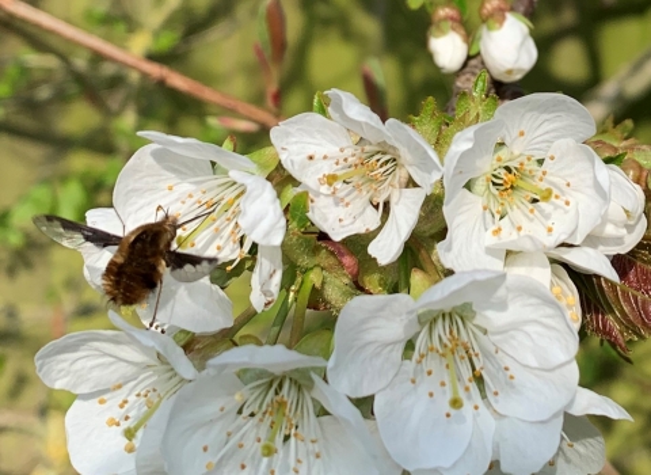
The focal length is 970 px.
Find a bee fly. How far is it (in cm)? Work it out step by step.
Pixel: (133, 257)
Edge pixels: (34, 223), (209, 273)
Size in the image = √((209 - 34)² + (273 - 223)²) = 182 px
True size ≈ 2.3 cm
Distance from the camera = focal length · true size / size in the image = 970 · 2.3 / 182 = 12.3 cm
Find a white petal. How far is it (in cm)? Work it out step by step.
Pixel: (263, 358)
Edge pixels: (209, 360), (324, 360)
Size in the image = 324 - 209 = 115 px
True size ≈ 1.3 cm
Distance from the camera = focal length · true size / size in the image = 970 · 1.3 / 115 = 11.0 cm
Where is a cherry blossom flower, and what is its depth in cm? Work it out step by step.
Pixel: (208, 201)
Edge pixels: (136, 152), (281, 258)
Size in the image = √((281 - 136)² + (258 - 152)²) = 180 px
True size ≈ 2.4 cm
Distance from the camera = focal length · true size / size in the image = 970 · 2.4 / 180 = 12.9 cm
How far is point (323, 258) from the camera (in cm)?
12.1
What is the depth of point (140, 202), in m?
0.128
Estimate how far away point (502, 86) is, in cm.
15.3
